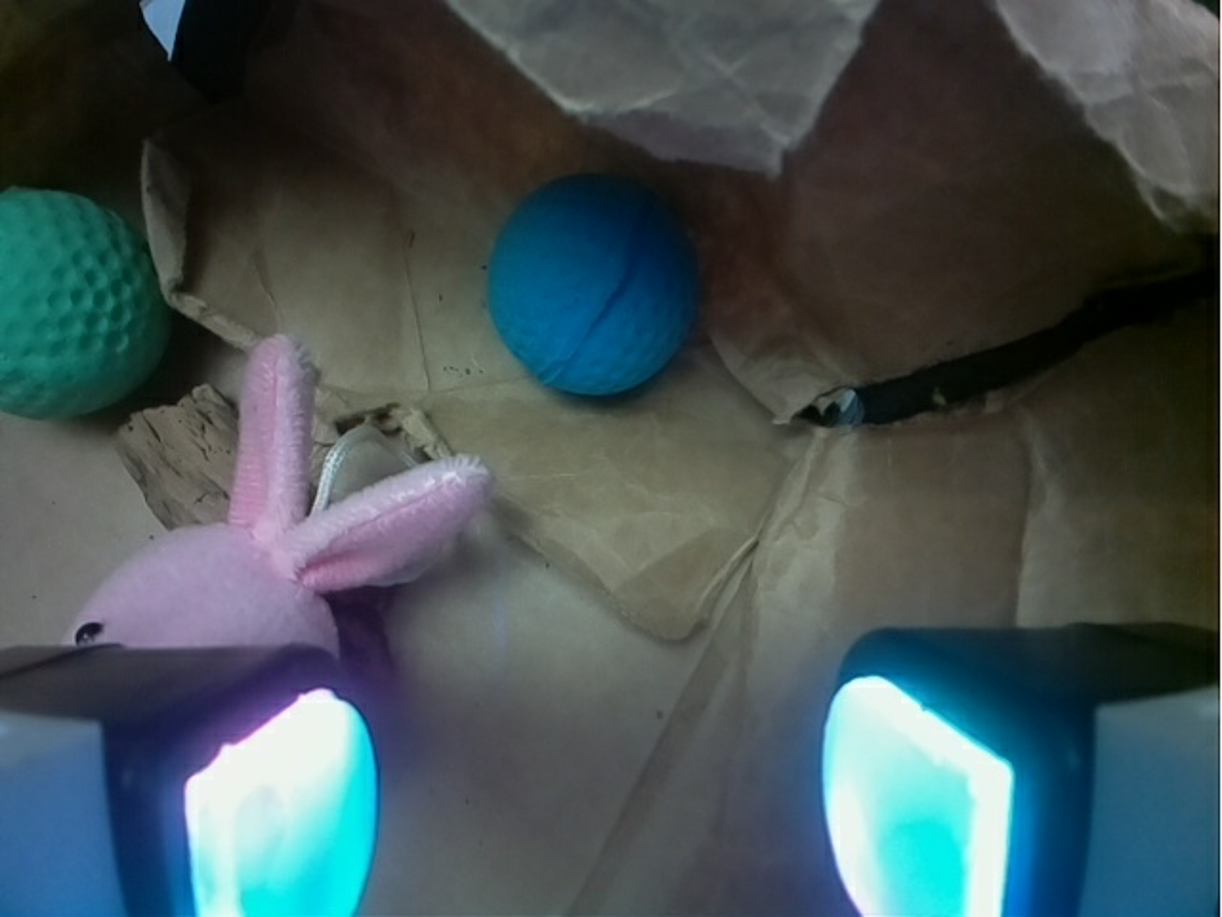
How far should the jaws open to grab the blue ball in centimeters? A rough figure will do.
4
